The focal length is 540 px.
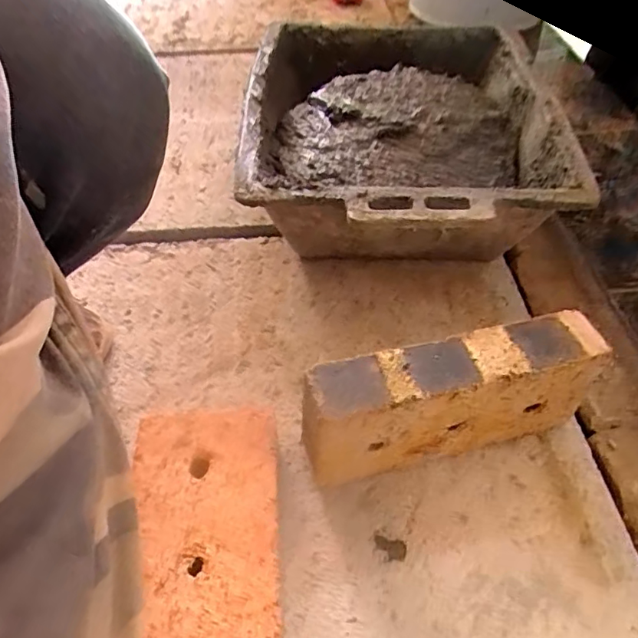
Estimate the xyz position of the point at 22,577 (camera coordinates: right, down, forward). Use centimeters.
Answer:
(-9.8, 8.5, 17.7)

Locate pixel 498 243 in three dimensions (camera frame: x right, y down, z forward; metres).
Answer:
(0.196, -0.083, 0.590)

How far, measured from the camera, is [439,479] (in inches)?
18.10

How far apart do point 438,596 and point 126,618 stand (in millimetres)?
255

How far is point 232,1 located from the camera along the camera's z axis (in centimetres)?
113.8

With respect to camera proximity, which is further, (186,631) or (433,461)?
(433,461)

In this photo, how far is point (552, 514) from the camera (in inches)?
17.37

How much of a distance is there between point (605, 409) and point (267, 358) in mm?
329

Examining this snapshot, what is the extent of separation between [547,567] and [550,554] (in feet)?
0.033

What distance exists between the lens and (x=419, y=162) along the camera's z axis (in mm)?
602

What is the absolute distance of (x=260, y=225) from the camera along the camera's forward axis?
0.681 meters

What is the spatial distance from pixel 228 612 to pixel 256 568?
0.101ft

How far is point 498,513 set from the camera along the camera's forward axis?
0.440 metres

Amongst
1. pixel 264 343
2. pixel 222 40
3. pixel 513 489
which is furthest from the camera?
pixel 222 40

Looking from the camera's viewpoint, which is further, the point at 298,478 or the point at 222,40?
the point at 222,40

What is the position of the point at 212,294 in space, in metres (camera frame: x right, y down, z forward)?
(-0.120, -0.027, 0.602)

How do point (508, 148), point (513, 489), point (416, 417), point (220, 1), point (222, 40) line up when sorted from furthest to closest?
point (220, 1)
point (222, 40)
point (508, 148)
point (513, 489)
point (416, 417)

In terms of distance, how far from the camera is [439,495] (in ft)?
1.475

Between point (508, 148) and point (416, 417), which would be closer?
point (416, 417)

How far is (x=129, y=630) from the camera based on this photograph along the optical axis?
0.229 metres

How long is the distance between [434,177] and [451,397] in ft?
1.010

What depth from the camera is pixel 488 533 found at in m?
0.432

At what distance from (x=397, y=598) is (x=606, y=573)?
16.3cm
